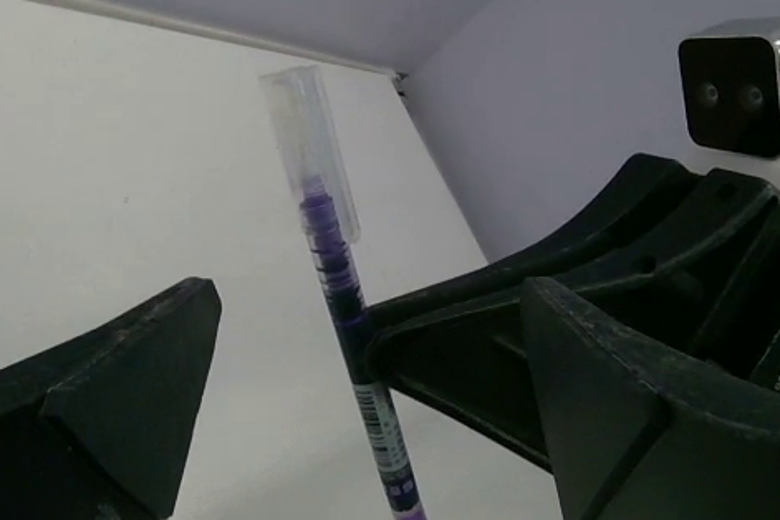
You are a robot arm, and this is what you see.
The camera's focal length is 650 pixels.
Current distance from fingertips to the purple pen at pixel (315,197)?
Answer:
1.0 inches
Estimate the left/right move needed to align the gripper with the translucent pen cap at pixel (308,143).
Answer:
0.6 inches to the left
If the gripper moves 2 inches in the direction it points, is it still short of the translucent pen cap at pixel (308,143), or not? Write 1 for yes and 0 for no.
Answer:
0
